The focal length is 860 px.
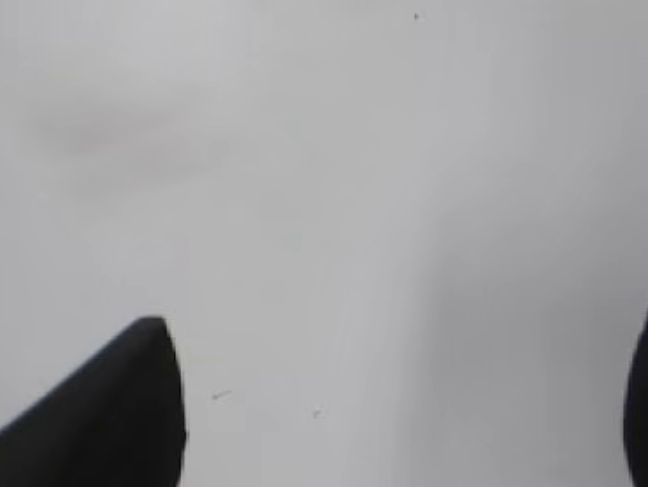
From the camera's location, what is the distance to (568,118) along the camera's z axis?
26.9cm

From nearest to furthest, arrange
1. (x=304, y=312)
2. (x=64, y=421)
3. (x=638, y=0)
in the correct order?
(x=64, y=421) → (x=638, y=0) → (x=304, y=312)

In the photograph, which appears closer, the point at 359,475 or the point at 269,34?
the point at 269,34

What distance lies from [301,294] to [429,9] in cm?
10.1

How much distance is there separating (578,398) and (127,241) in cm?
15.8

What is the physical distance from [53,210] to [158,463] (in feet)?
0.630

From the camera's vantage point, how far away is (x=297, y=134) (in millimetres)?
278

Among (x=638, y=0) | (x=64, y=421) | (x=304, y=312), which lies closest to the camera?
(x=64, y=421)

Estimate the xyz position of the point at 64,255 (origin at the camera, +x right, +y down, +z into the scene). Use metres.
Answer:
(-0.083, 0.004, 0.291)

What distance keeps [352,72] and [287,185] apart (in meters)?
0.042

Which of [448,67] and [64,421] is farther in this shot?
[448,67]

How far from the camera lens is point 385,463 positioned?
296mm

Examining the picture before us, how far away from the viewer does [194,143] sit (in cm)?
28.1

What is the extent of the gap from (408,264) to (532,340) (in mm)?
49

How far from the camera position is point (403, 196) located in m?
0.279

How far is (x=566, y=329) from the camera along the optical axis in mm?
283

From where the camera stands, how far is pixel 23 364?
0.980 ft

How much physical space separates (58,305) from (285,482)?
3.75 inches

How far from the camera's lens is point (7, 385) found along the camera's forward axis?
0.986 ft

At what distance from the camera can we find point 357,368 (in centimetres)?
29.1

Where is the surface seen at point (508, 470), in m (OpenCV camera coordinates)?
(0.063, 0.077, 0.293)

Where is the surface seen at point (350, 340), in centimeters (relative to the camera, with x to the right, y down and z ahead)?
(0.9, 3.2, 28.9)

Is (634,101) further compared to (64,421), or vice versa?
(634,101)
